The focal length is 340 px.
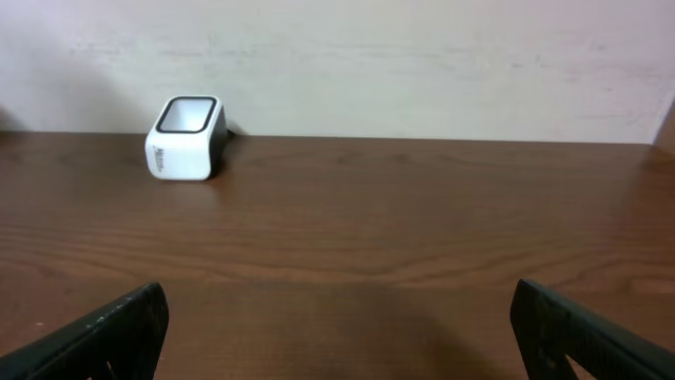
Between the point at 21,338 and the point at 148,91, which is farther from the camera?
the point at 148,91

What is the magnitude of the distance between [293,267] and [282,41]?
0.362 m

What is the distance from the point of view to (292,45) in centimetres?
52.9

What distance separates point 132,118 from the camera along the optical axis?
1.973 ft

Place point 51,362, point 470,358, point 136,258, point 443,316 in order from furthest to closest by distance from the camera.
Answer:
point 136,258, point 443,316, point 470,358, point 51,362

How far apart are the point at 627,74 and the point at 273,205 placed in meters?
0.579

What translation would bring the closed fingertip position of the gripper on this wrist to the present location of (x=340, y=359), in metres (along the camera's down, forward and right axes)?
(0.090, 0.155, 0.004)

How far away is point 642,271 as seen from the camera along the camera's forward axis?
0.327m

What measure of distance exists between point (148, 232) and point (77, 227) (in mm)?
84

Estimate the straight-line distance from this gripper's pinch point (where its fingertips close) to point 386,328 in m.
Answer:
0.199

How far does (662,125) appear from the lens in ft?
1.867

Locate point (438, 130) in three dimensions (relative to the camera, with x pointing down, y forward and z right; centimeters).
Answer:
(-10.1, 59.2, 18.0)

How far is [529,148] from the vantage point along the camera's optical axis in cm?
56.9

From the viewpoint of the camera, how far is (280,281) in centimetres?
31.6

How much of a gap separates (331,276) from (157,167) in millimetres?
295

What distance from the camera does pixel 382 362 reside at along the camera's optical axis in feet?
0.816

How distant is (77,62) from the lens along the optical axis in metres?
0.554

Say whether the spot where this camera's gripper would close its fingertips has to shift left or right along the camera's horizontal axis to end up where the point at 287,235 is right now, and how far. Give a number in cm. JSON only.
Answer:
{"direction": "left", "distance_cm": 5.1}

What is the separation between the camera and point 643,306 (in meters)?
0.292

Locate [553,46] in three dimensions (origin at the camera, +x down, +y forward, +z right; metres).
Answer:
(-0.215, 0.515, 0.332)

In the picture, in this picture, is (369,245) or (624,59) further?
(624,59)

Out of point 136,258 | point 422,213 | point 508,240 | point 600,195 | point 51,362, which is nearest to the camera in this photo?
point 51,362

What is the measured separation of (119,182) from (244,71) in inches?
9.80

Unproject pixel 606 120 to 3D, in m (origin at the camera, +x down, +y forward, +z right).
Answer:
(-0.114, 0.571, 0.460)

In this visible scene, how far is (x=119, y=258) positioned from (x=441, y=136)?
0.503 metres

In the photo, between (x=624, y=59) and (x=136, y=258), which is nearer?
(x=136, y=258)

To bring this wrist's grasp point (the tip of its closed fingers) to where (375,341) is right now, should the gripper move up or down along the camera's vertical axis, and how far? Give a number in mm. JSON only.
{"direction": "down", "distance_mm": 83}
